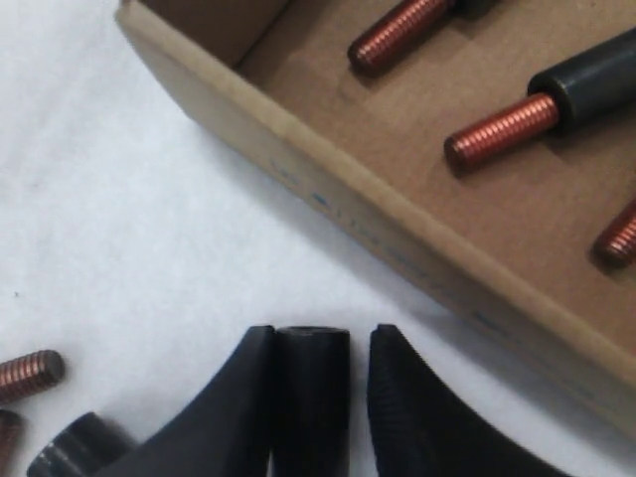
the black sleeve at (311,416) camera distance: 4 inches
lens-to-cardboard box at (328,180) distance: 4 inches
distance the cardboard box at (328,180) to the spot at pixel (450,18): 3 inches
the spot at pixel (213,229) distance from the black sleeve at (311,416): 2 inches
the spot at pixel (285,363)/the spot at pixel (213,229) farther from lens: the spot at pixel (213,229)
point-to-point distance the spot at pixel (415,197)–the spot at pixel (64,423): 4 inches
